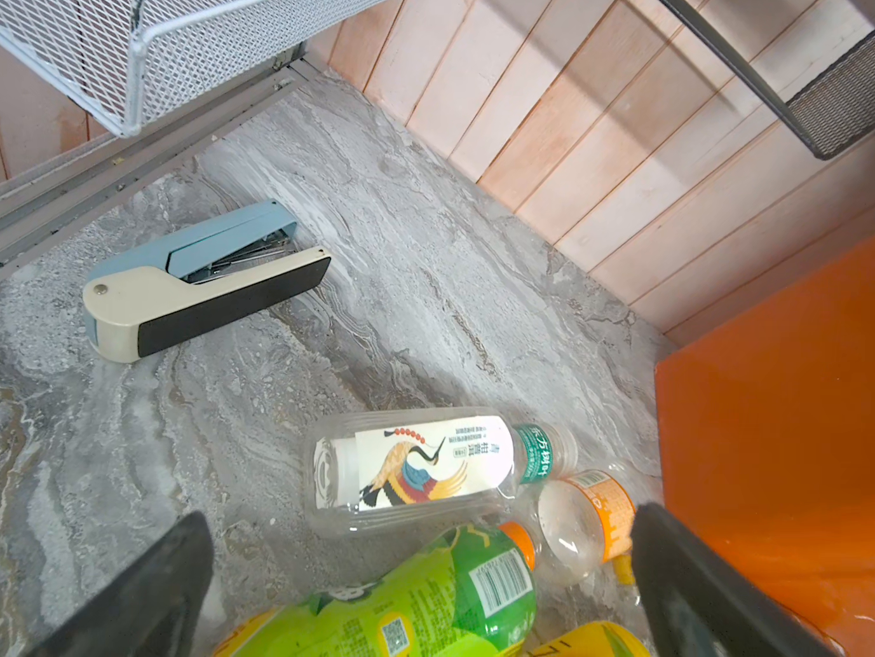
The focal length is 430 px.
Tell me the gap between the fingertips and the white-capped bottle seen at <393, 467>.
0.149 m.
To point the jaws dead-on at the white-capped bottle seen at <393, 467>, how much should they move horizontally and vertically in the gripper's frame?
0.013 m left, then 0.101 m down.
